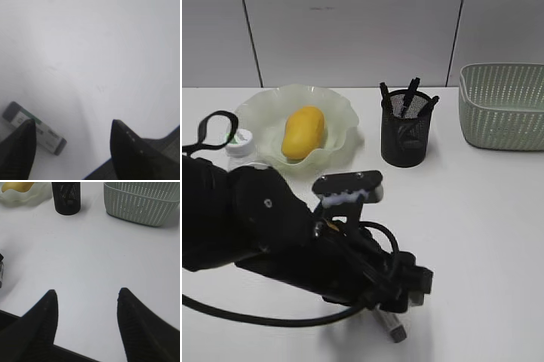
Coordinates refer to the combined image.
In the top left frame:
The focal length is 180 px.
(1) How long is a straight line from the fingertips to the eraser @ (47,133)?
Solution: about 4.2 cm
